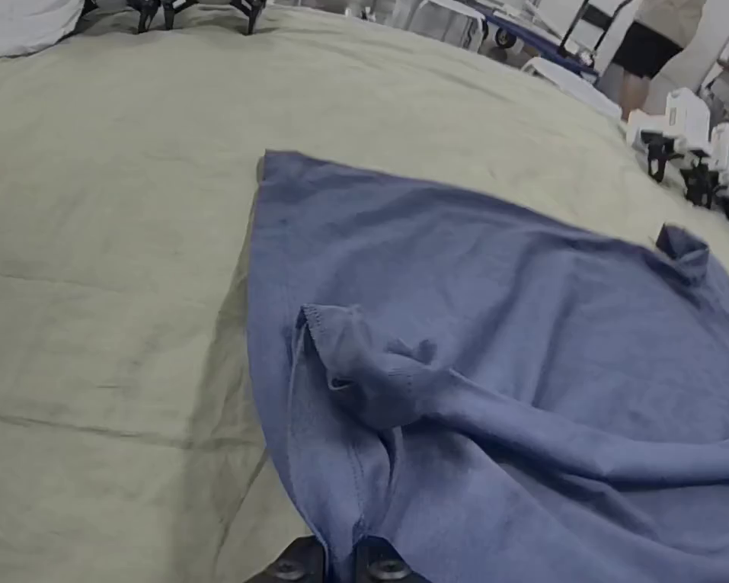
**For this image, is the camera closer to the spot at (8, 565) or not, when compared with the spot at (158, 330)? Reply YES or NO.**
YES

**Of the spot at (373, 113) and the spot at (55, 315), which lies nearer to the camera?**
the spot at (55, 315)

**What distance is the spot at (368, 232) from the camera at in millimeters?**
roughly 291 millimeters

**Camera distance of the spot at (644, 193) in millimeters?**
roughly 577 millimeters

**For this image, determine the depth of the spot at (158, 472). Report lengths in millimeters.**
roughly 157 millimeters

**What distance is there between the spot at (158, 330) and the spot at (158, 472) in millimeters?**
roughly 76 millimeters

